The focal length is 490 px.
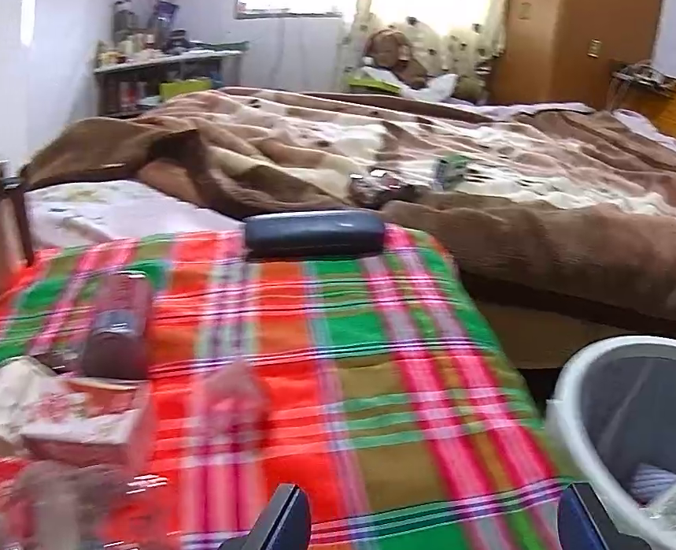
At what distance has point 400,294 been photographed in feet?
1.322

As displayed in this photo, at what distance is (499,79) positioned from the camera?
8.073ft

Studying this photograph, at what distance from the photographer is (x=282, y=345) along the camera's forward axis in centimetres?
34.1

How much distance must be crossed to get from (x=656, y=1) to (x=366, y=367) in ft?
7.974

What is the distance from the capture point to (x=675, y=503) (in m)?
0.270

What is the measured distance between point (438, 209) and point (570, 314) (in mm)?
275

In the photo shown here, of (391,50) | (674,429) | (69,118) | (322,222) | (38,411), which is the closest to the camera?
(38,411)

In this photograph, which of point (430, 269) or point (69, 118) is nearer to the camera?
point (430, 269)

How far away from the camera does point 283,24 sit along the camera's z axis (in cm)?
249.9

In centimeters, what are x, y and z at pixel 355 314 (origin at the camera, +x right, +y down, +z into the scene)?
(1.3, 3.1, 37.9)

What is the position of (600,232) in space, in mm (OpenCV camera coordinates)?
(420, -84, 711)

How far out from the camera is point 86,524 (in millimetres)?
202

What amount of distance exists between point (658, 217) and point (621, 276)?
21.2cm

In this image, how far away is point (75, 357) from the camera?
329mm

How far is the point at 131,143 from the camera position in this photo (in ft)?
3.021

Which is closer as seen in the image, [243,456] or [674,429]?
[243,456]

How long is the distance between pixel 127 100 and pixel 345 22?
1.218 m

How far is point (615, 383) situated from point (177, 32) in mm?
2670

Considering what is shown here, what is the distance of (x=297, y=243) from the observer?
0.466 meters

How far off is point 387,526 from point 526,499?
7.6 centimetres

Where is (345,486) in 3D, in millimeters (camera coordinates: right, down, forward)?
(1, 106, 231)

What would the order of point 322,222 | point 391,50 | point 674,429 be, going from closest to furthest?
point 674,429 < point 322,222 < point 391,50

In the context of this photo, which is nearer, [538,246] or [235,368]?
[235,368]
